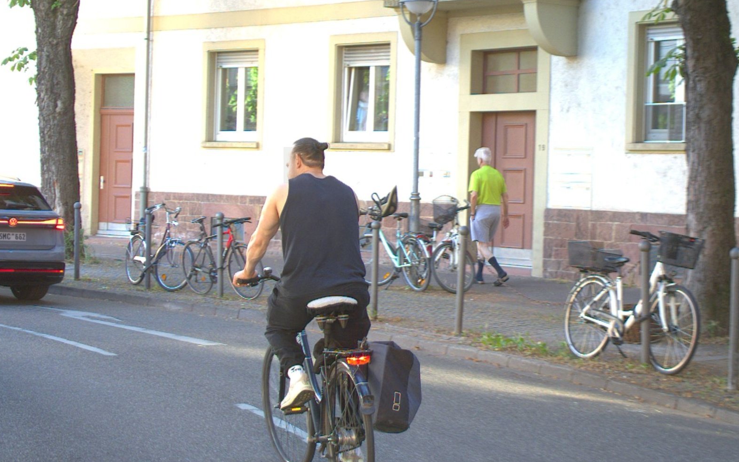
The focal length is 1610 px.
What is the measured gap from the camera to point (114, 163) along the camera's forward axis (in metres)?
30.2

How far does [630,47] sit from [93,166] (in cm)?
869

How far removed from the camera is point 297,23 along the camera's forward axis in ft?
86.2

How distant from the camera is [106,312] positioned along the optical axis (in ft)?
59.5

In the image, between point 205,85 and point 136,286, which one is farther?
point 205,85

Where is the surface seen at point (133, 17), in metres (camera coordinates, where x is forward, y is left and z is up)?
(28.86, 4.22, 3.79)

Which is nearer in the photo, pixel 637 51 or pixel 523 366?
pixel 523 366

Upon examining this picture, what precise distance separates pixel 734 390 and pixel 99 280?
11752mm

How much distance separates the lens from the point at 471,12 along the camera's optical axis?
76.5 feet

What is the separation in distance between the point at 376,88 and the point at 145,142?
581cm

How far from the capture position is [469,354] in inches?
571

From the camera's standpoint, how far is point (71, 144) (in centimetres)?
2459

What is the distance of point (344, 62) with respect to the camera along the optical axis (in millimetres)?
25492

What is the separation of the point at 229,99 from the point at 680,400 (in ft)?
56.0

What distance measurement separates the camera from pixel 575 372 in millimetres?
12920

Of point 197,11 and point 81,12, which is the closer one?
point 81,12

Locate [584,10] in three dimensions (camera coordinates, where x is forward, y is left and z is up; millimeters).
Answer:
(21516, -2878, 2933)

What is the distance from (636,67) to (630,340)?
859 centimetres

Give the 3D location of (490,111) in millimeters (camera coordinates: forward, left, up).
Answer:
(23246, -1748, 1709)

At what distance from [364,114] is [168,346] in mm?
11551

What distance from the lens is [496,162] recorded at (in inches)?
832

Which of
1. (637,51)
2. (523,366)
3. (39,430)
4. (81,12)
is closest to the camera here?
(39,430)

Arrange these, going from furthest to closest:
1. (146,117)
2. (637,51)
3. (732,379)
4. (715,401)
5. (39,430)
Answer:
(146,117) > (637,51) > (732,379) > (715,401) > (39,430)
